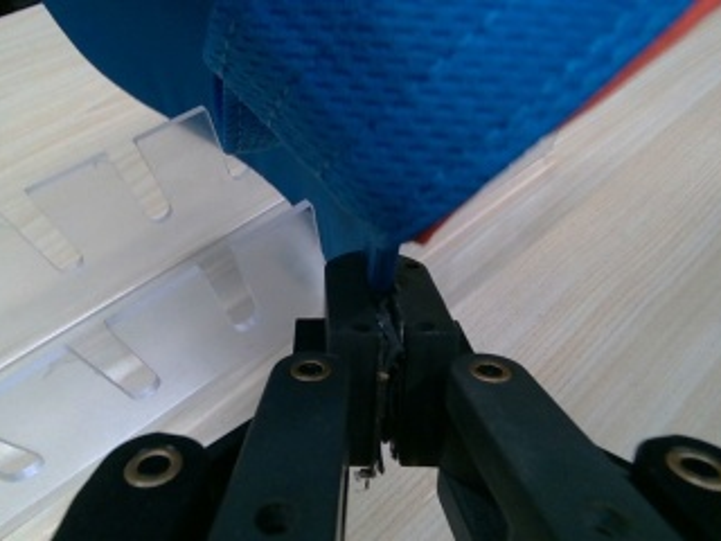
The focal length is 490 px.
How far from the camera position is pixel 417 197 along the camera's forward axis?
0.079m

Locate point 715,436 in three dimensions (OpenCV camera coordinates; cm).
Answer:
(12.3, 5.8, 17.6)

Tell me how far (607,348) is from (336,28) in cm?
17.3

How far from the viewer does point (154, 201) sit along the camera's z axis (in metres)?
0.190

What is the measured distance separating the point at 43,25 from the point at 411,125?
404 mm

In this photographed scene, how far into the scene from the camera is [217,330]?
6.25 inches

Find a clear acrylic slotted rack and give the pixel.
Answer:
(57, 305)

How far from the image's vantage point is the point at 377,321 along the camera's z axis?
8.4cm

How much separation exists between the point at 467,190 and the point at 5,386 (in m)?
0.116

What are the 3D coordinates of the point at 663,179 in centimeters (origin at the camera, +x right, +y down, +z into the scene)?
(15.1, -4.6, 25.3)

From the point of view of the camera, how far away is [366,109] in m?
0.075

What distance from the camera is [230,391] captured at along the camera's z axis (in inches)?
7.21

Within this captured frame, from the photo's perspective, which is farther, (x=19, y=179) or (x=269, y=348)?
(x=19, y=179)

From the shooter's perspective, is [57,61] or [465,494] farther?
[57,61]

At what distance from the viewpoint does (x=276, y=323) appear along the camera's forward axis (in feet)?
0.596

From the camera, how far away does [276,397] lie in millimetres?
66

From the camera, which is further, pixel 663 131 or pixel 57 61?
pixel 57 61
